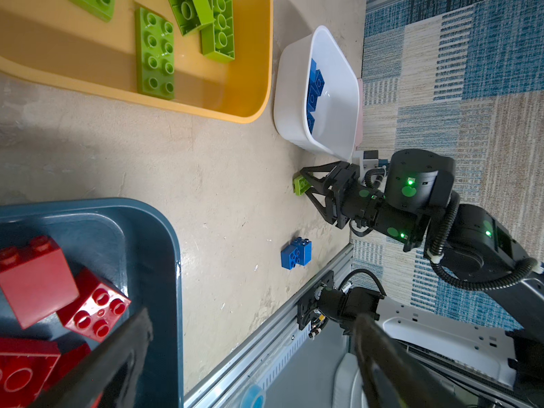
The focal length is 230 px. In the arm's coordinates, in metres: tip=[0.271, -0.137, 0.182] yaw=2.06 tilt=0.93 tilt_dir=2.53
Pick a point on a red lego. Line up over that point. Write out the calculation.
Red lego: at (34, 278)
Spot straight below the gripper: (112, 248)
Offset right in the picture ≈ -0.053 m
Offset up in the picture ≈ 0.001 m
Picture right, in the arm's axes = (cos(yaw), sin(yaw)) = (cos(2.06), sin(2.06)) = (-0.470, 0.883)
Picture up, in the arm's axes = (-sin(yaw), cos(yaw)) = (-0.883, -0.470)
Move = offset right * picture right + offset up * picture up = -0.053 * (-0.470, 0.883) + 0.001 * (-0.883, -0.470) = (0.024, -0.047) m
Target = tip + move = (0.271, -0.137) + (0.024, -0.047) = (0.295, -0.184) m
Length of the move = sqrt(0.024^2 + (-0.047)^2) = 0.053 m
Lined up before the move (within 0.02 m)? 0.053 >= 0.02, so no
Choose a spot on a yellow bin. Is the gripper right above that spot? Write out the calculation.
Yellow bin: at (41, 40)
Spot straight below the gripper: (112, 248)
Offset right in the picture ≈ -0.037 m
Offset up in the picture ≈ 0.145 m
Picture right, in the arm's axes = (cos(yaw), sin(yaw)) = (cos(2.06), sin(2.06)) = (-0.470, 0.883)
Picture up, in the arm's axes = (-sin(yaw), cos(yaw)) = (-0.883, -0.470)
Move = offset right * picture right + offset up * picture up = -0.037 * (-0.470, 0.883) + 0.145 * (-0.883, -0.470) = (-0.111, -0.101) m
Target = tip + move = (0.271, -0.137) + (-0.111, -0.101) = (0.160, -0.238) m
Length of the move = sqrt((-0.111)^2 + (-0.101)^2) = 0.150 m
Lined up (within 0.02 m)? 0.150 >= 0.02, so no
